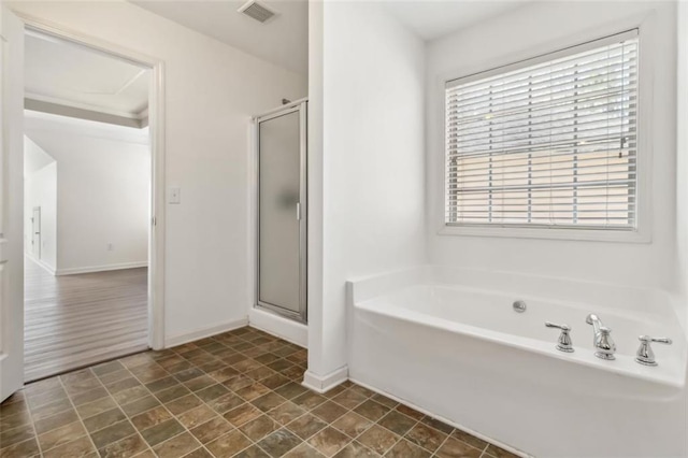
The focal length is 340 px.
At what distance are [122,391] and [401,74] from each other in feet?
8.91

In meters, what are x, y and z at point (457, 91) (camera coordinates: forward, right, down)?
(2.66, 0.89, -1.08)

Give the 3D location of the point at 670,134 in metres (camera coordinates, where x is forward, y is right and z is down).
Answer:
(1.82, 1.76, -0.51)

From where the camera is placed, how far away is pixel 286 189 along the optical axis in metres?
2.79

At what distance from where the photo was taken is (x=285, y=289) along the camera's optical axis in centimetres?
281

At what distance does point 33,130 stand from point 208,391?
6.02 meters

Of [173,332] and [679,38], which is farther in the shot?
[173,332]

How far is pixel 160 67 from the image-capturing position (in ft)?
8.17

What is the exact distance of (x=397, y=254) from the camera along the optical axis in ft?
8.12

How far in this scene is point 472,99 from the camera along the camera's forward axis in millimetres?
2578

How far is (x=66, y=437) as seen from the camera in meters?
1.49

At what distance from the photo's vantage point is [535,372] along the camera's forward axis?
138cm

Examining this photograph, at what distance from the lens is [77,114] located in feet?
15.9

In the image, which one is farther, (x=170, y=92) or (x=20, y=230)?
(x=170, y=92)

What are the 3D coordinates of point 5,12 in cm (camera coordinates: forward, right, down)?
(178, -179, -114)

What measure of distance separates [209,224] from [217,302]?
2.19 ft

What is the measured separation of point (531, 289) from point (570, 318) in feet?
1.01

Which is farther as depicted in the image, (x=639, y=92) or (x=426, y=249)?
(x=426, y=249)

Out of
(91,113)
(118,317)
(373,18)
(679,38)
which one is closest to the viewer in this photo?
(679,38)

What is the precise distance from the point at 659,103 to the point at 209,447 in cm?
284

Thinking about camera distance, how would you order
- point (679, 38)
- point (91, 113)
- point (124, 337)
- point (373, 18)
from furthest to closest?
point (91, 113), point (124, 337), point (373, 18), point (679, 38)

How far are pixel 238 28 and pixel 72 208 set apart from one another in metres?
5.28

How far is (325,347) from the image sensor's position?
194 centimetres
